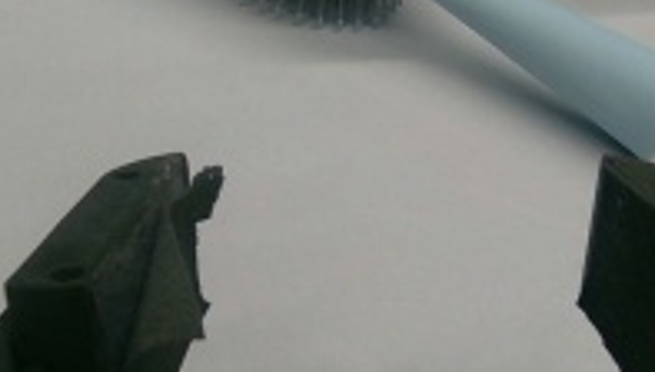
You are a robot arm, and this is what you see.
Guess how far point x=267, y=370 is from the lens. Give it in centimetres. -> About 15.8 cm
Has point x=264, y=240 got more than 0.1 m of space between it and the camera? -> Yep
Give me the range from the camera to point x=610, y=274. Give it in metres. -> About 0.104 m
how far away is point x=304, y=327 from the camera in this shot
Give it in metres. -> About 0.168 m
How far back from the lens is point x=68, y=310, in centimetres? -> About 7.6 cm
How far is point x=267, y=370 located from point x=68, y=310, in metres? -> About 0.088 m
